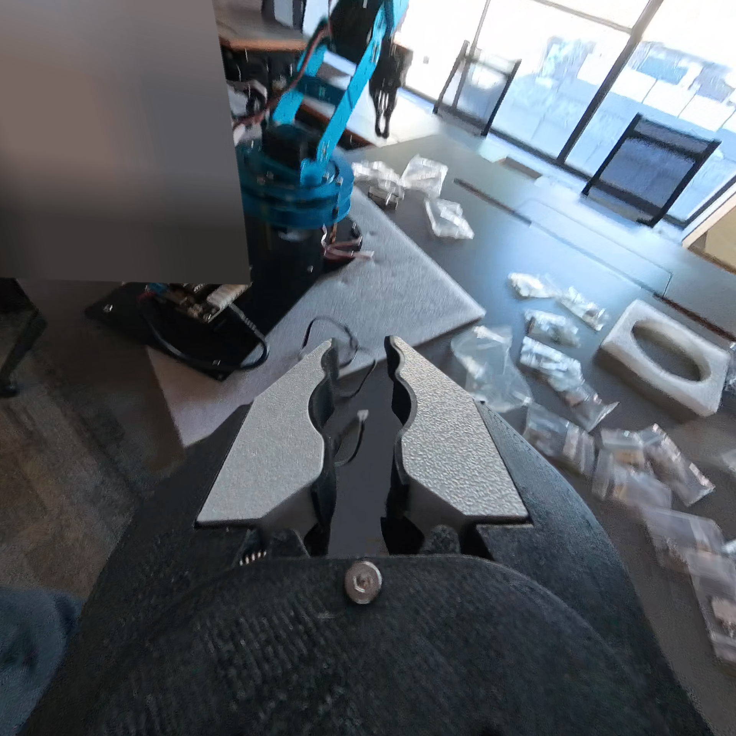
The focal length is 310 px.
From where the picture was taken, pixel 725,79 is about 209.0cm away.
Out of pixel 198,583 and pixel 653,435, the one further from the camera is pixel 653,435.
The range from the camera to pixel 632,191 is 181.5cm.
Of pixel 636,491 and pixel 207,443, the camera is farther from pixel 636,491.
